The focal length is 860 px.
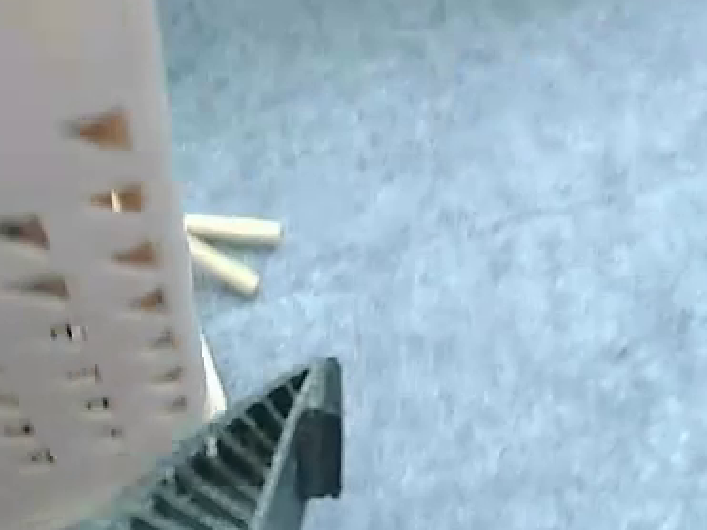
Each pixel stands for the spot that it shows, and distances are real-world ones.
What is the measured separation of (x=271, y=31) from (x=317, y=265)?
0.104 m

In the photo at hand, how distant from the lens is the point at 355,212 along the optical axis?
28.4cm

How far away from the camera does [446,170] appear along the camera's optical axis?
29.5 centimetres

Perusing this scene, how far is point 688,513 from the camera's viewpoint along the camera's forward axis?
23.7cm

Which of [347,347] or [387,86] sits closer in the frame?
[347,347]

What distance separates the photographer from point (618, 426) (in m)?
0.249

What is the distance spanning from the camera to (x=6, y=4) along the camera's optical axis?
97mm

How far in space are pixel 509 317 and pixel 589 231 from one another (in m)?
0.045

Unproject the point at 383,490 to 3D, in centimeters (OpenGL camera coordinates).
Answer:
(0.8, -6.1, -23.6)

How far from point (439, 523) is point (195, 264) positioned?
0.106 metres

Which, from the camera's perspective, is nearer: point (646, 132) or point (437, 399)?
point (437, 399)

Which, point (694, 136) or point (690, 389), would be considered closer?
point (690, 389)

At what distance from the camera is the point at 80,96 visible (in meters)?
0.113

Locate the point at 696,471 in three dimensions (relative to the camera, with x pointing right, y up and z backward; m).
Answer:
(0.097, -0.059, -0.244)

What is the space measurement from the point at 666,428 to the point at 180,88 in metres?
0.196

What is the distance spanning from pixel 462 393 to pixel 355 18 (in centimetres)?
15.8

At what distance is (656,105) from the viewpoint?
31.7cm

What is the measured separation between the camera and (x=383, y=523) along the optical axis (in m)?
0.232

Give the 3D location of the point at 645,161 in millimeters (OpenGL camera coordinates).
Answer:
(105, 37, -303)

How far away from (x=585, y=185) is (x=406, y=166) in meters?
0.063

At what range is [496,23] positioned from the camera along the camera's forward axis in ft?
1.099
